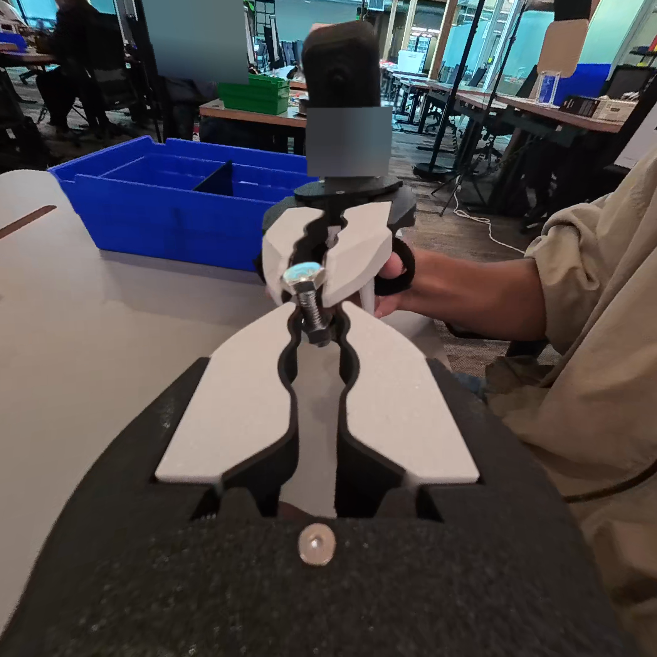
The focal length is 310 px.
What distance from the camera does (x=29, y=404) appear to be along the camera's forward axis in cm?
24.4

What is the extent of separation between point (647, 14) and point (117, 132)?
5.791 meters

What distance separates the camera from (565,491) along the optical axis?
0.322m

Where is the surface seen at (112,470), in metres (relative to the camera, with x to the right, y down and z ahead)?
(-0.044, 0.029, 0.063)

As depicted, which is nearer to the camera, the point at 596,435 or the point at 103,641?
the point at 103,641

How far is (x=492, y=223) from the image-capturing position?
2.680 metres

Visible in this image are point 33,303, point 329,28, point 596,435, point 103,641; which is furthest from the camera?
point 33,303

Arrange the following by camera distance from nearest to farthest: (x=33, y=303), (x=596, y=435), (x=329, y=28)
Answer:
1. (x=329, y=28)
2. (x=596, y=435)
3. (x=33, y=303)

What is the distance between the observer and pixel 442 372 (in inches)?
3.54

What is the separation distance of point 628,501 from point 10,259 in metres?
0.712

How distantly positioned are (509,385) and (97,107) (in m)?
4.012

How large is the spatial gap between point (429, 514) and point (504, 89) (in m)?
5.337

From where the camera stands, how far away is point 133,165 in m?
0.473

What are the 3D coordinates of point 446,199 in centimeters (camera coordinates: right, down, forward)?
(116.4, -127.1, 306.9)

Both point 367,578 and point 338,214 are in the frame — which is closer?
point 367,578

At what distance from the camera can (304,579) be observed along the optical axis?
0.149 ft

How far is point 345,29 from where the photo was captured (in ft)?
0.568

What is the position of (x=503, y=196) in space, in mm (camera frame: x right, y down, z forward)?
(1523, -1146, 2721)

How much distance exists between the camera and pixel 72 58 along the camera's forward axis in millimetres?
2496

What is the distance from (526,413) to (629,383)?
113 millimetres

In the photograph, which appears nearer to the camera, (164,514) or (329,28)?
(164,514)

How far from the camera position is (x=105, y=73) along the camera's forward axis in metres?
2.735

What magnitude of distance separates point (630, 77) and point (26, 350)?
148.06 inches
